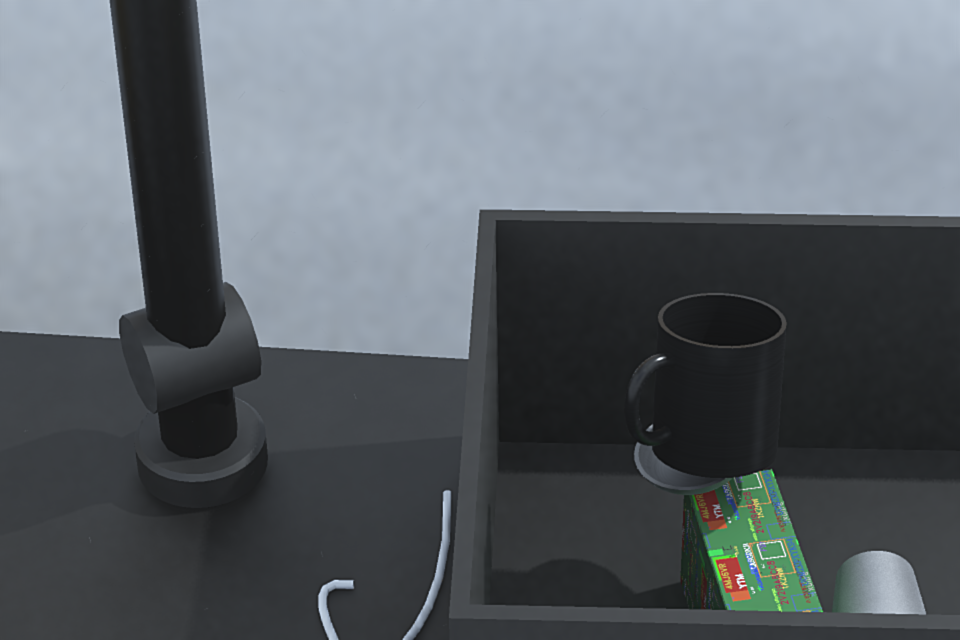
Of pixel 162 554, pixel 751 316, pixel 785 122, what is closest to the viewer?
pixel 751 316

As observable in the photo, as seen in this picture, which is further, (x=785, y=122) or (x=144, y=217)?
(x=785, y=122)

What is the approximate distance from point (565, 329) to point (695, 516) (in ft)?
0.660

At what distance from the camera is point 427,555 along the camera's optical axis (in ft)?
6.753

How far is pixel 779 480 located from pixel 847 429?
66mm

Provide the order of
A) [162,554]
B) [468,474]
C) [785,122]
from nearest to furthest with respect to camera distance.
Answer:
[468,474]
[162,554]
[785,122]

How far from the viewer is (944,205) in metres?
2.414

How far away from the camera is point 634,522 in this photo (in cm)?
207.6

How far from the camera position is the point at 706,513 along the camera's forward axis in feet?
6.357

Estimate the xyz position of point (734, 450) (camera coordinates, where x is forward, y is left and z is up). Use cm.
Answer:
(188.7, -17.1, -8.8)

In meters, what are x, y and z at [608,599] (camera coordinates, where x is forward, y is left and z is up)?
(2.017, -0.092, -0.201)

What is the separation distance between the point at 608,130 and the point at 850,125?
0.205 m

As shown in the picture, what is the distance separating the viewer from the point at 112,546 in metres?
2.071

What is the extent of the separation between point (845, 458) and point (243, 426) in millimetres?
455

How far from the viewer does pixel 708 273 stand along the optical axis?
2026 mm

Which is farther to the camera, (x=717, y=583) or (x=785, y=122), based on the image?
(x=785, y=122)

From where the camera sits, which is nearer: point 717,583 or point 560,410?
point 717,583

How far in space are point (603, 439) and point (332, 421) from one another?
0.211 metres

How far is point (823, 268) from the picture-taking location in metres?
2.018

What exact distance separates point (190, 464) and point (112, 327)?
55.2 centimetres

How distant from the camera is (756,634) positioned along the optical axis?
1.707 m

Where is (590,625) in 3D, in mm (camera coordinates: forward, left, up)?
(1708, -67, -186)

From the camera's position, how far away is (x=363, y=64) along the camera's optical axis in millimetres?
2384
